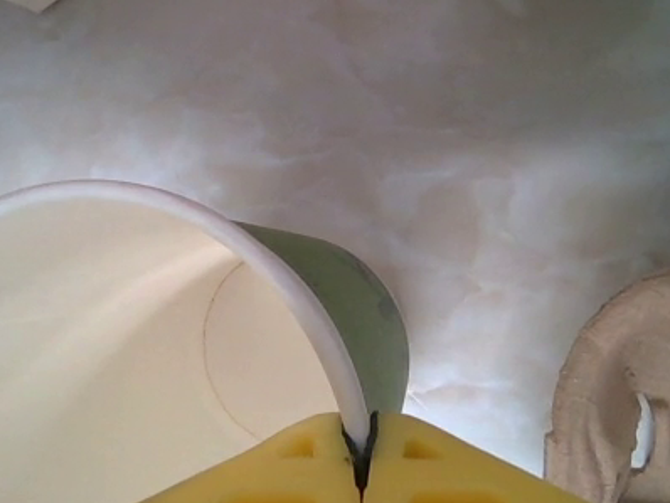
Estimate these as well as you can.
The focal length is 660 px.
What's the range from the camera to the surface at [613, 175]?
about 18.3 cm

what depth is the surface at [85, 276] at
about 12.9 cm

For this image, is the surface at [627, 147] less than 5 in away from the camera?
no

